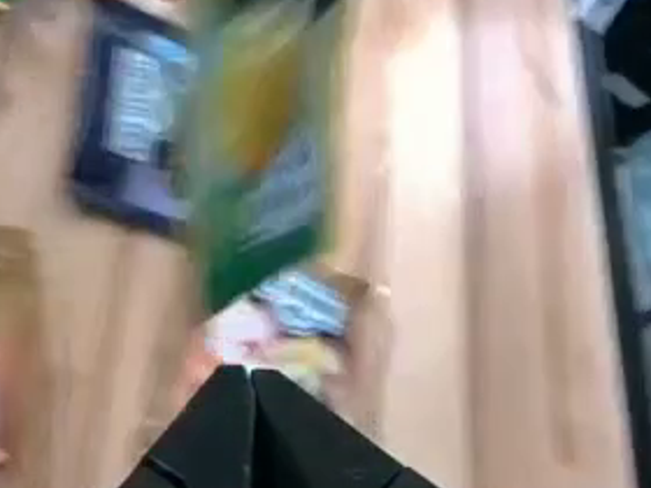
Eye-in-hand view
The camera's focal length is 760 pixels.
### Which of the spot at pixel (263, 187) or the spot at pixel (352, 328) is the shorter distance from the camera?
The spot at pixel (263, 187)

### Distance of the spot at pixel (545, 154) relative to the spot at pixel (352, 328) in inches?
6.7 in

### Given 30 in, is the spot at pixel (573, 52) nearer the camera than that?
Yes

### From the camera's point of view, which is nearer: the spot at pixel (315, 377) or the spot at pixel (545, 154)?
The spot at pixel (315, 377)

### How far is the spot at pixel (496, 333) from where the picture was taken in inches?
11.0 in

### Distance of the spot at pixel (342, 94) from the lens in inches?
10.7 in

